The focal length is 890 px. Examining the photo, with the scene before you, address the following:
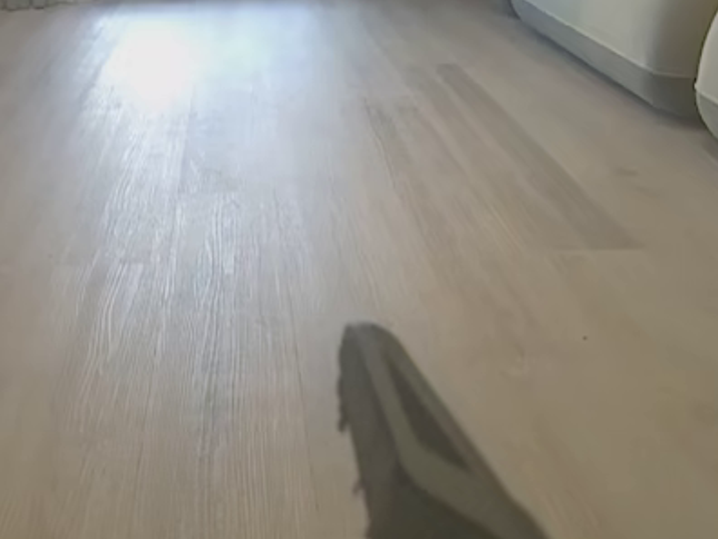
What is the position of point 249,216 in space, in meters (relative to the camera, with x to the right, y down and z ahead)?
(-0.192, -0.090, 1.532)

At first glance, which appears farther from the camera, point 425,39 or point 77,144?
point 425,39

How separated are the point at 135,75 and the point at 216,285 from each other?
4.345 ft

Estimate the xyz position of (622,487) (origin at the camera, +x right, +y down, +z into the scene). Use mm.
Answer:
(250, 213, 936)

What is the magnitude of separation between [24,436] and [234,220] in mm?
640

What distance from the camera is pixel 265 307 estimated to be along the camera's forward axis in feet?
4.081

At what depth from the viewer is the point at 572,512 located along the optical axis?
895 millimetres

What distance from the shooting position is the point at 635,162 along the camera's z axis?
69.90 inches

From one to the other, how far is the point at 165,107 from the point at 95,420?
4.148 ft

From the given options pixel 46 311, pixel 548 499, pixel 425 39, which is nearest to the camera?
pixel 548 499

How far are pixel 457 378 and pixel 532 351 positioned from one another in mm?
116

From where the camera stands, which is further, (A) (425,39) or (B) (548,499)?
(A) (425,39)

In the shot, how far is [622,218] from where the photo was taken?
1534 millimetres

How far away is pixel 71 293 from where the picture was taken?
1.270 m

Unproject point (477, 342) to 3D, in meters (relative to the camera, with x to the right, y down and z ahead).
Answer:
(0.143, 0.092, 1.179)

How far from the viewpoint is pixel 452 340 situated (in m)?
1.177

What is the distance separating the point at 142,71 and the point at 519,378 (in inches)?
67.34

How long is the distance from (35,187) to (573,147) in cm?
105.7

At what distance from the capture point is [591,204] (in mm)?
1590

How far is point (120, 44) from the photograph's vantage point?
2767 mm

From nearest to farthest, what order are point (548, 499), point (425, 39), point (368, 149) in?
point (548, 499), point (368, 149), point (425, 39)

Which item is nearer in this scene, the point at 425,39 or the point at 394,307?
the point at 394,307

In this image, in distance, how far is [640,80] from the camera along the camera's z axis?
1.997m
